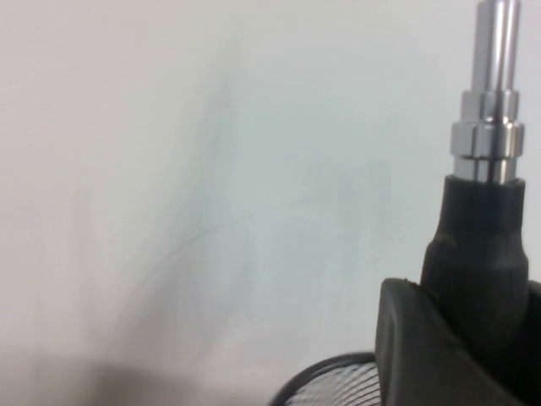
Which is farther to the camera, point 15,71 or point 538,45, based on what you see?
point 538,45

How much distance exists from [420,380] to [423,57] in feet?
0.713

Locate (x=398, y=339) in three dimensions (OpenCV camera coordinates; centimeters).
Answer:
(2.1, 2.0, 8.3)

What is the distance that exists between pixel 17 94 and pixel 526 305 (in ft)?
0.706

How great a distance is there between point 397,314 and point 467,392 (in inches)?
1.07

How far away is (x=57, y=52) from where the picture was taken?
0.223 metres

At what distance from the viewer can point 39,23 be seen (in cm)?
21.9

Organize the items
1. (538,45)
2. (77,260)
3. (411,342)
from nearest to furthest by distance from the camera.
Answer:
(411,342)
(77,260)
(538,45)

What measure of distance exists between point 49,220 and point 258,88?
116 millimetres

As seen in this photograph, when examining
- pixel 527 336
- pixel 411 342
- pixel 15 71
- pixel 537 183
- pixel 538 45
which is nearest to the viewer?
pixel 411 342

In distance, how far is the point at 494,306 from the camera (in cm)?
10.3

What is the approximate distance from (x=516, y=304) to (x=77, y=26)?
0.663ft

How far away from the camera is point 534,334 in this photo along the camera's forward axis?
0.104m

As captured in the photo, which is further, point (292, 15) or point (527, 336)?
point (292, 15)

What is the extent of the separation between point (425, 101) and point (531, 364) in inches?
7.15

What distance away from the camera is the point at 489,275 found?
10.5 cm

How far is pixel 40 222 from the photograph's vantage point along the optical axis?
0.794 ft

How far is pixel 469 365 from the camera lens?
74 mm

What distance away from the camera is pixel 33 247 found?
0.804ft

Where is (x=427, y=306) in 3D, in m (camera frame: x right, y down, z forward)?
(0.030, 0.017, 0.095)

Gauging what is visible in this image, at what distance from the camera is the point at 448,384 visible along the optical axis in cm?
6.8

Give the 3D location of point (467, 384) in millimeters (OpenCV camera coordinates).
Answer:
(26, 22, 68)
